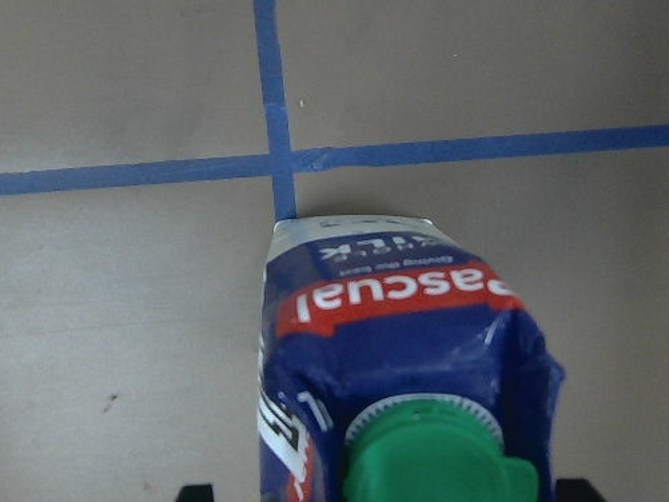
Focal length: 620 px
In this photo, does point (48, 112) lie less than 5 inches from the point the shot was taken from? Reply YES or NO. NO.
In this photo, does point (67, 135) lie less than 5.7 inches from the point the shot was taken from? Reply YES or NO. NO.
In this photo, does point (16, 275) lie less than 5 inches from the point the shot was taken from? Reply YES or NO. NO.
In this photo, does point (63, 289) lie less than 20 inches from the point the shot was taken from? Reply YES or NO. YES.
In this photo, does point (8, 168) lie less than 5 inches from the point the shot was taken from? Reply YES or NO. NO.
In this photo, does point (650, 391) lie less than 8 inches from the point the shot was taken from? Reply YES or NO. NO.
